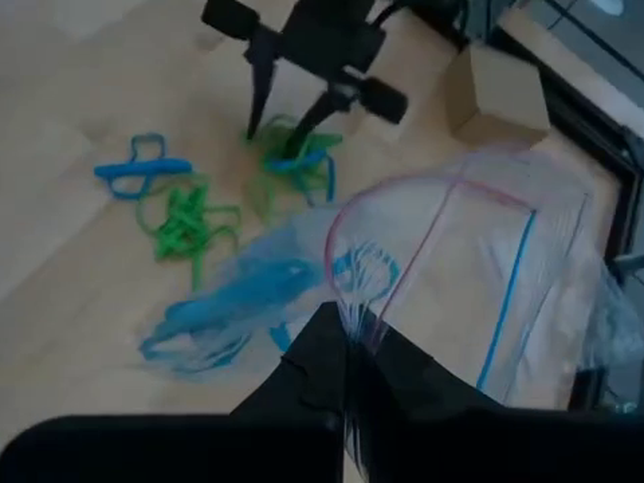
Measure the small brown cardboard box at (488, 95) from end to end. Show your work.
Physical size ≈ 11.7 cm
Opposite edges: (446, 95), (542, 95)
Size in pixels = 542 - 446 = 96 px
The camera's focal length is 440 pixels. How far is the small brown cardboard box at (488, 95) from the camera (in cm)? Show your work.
Distance from the camera = focal length * physical size / size in pixels = 440 * 11.7 / 96 = 53.6 cm
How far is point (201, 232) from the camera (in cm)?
36.8
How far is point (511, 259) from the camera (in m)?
0.49
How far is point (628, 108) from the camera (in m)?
0.69
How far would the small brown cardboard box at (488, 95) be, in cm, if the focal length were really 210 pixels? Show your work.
Distance from the camera = focal length * physical size / size in pixels = 210 * 11.7 / 96 = 25.6 cm
